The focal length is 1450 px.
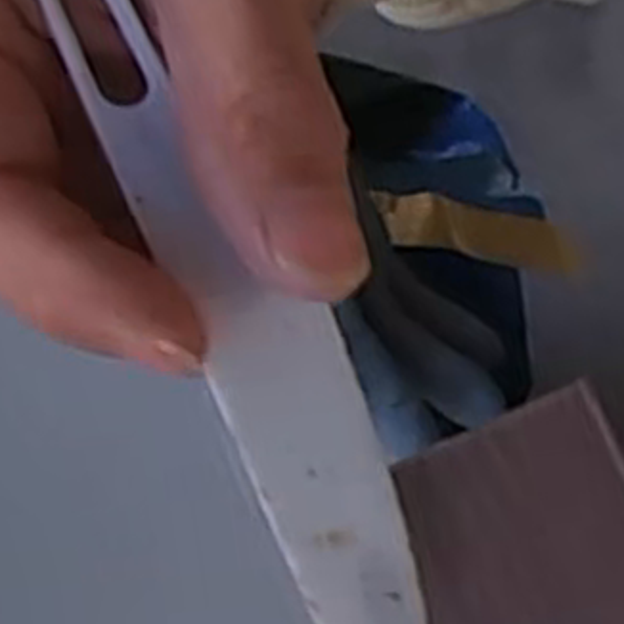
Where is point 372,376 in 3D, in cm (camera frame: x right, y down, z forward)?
(2.2, 2.4, 53.9)

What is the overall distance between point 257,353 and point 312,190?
0.03 m

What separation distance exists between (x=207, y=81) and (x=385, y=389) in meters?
0.34

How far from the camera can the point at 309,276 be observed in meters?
0.20

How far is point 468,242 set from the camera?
72.5 cm

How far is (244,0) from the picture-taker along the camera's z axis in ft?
0.70

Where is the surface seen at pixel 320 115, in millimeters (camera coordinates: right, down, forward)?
(1, -29, 213)

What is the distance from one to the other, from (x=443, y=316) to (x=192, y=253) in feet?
1.26

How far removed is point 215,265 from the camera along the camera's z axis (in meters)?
0.22

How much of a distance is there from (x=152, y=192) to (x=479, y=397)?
0.36 meters

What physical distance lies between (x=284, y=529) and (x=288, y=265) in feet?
0.13

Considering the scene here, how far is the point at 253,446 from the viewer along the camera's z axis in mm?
211

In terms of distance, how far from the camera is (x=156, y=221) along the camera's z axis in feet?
0.71

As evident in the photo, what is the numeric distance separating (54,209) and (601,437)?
0.299 ft

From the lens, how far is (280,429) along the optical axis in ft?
0.70

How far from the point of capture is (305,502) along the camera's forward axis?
0.694ft

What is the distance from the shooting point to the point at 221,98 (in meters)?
0.21

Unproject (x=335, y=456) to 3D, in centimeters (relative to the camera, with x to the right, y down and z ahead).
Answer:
(0.4, 2.1, 21.4)
